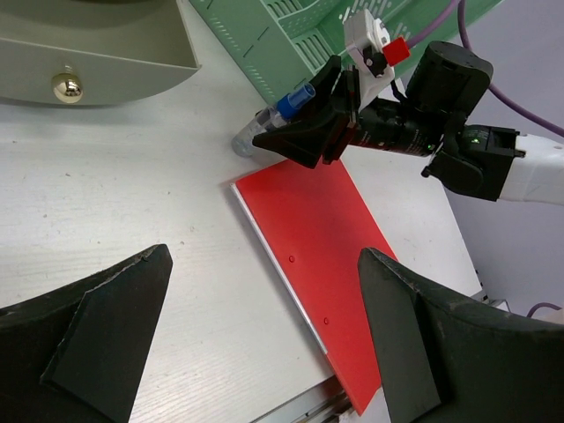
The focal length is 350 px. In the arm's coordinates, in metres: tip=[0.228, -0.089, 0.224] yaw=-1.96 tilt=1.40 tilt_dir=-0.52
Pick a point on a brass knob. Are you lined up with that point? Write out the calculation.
Brass knob: pixel (67, 88)
Where the gripper would land if it went straight down: (122, 321)
Gap right in the image ≈ -0.093 m
Gap up in the image ≈ 0.159 m
Image right, in the arm's axes = (cos(yaw), sin(yaw)) = (cos(-1.96), sin(-1.96)) = (-0.379, -0.925)
Image up, in the arm's axes = (-sin(yaw), cos(yaw)) = (0.925, -0.379)
Move = gap right · image right + gap up · image up = -0.093 · (-0.379, -0.925) + 0.159 · (0.925, -0.379) = (0.182, 0.026) m
Target = tip + move = (0.228, -0.089) + (0.182, 0.026) = (0.410, -0.063) m
Distance to move = √(0.182² + 0.026²) = 0.184 m
Lined up (within 0.02 m)? 0.184 ≥ 0.02, so no
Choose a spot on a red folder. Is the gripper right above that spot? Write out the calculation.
Red folder: pixel (314, 224)
Where the gripper would land if it went straight down: (122, 321)
Gap right in the image ≈ 0.219 m
Gap up in the image ≈ 0.150 m
Image right, in the arm's axes = (cos(yaw), sin(yaw)) = (cos(-1.96), sin(-1.96)) = (-0.379, -0.925)
Image up, in the arm's axes = (-sin(yaw), cos(yaw)) = (0.925, -0.379)
Move = gap right · image right + gap up · image up = 0.219 · (-0.379, -0.925) + 0.150 · (0.925, -0.379) = (0.056, -0.259) m
Target = tip + move = (0.228, -0.089) + (0.056, -0.259) = (0.284, -0.348) m
Distance to move = √(0.056² + (-0.259)²) = 0.265 m
Lined up (within 0.02 m)? 0.265 ≥ 0.02, so no
